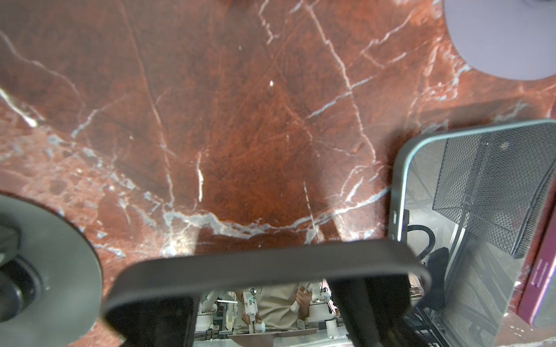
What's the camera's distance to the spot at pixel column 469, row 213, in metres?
About 0.094 m.
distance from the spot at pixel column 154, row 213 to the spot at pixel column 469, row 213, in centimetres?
Close to 14.6 cm.
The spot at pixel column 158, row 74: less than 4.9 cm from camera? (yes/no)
No.
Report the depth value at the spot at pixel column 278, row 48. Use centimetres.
Its depth is about 7.1 cm.
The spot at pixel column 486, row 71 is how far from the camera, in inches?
Roughly 3.2 in from the viewpoint.
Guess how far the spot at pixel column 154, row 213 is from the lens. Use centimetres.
I'd say 8.5 cm.
